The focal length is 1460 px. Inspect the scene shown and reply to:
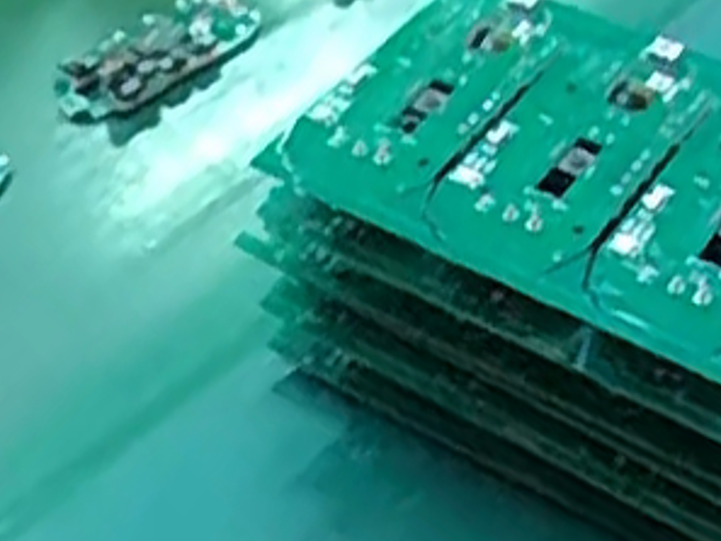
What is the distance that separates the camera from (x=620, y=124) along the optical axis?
400 mm

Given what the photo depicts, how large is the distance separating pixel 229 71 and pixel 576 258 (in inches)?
10.59

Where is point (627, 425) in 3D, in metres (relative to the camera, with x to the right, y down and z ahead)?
(0.069, 0.040, 0.377)

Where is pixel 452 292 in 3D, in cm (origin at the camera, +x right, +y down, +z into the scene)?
(2.4, 0.6, 38.2)

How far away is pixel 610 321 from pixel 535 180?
0.164ft

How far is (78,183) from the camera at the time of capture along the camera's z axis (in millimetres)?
560

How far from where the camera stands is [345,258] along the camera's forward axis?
40.2 cm

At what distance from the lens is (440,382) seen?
0.418m

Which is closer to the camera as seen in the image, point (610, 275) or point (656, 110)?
point (610, 275)

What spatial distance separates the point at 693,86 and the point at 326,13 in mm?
259

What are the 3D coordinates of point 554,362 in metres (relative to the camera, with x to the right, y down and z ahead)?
(0.050, 0.024, 0.377)

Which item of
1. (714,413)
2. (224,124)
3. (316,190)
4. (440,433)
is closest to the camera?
(714,413)

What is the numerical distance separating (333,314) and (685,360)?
0.120 metres

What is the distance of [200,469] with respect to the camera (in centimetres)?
44.3

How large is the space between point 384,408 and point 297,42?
0.219m

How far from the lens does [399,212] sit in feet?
1.249

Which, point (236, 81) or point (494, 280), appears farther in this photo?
point (236, 81)

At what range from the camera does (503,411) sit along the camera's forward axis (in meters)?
0.408

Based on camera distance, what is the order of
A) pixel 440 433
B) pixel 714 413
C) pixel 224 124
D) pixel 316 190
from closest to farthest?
pixel 714 413 → pixel 316 190 → pixel 440 433 → pixel 224 124

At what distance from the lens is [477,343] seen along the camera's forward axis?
393mm

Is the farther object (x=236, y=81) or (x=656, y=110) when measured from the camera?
(x=236, y=81)

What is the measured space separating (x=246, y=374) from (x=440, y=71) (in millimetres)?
117

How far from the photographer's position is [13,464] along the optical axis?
0.452 m
